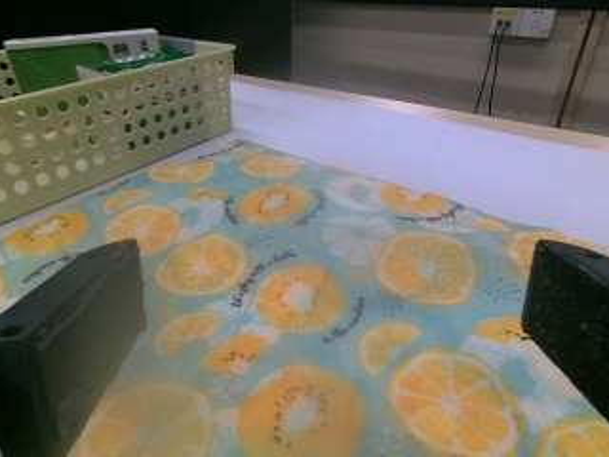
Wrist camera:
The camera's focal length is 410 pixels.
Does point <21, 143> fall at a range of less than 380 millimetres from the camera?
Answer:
Yep
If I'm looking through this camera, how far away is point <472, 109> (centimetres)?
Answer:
Approx. 144.7 centimetres
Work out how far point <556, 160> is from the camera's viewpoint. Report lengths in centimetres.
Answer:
Approx. 32.6 centimetres
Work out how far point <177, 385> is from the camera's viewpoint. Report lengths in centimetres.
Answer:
Approx. 16.7 centimetres
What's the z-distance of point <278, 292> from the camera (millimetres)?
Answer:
Approx. 210 millimetres
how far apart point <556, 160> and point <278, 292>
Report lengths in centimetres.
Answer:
Approx. 25.5 centimetres
